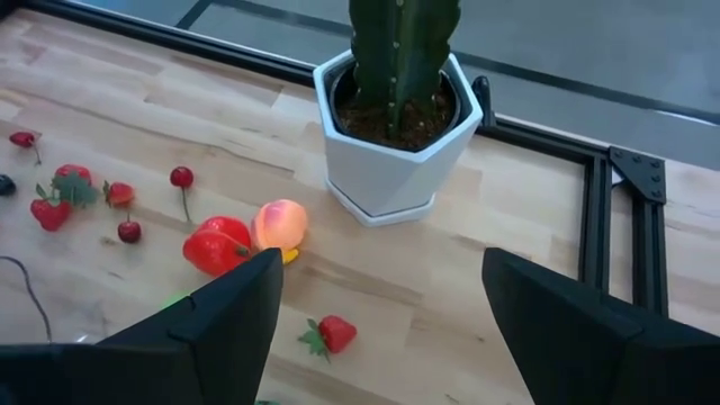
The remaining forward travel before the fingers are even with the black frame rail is thirty-one centimetres.
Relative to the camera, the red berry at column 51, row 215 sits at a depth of thirty-eight centimetres.
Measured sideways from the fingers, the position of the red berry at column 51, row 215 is thirty-three centimetres to the left.
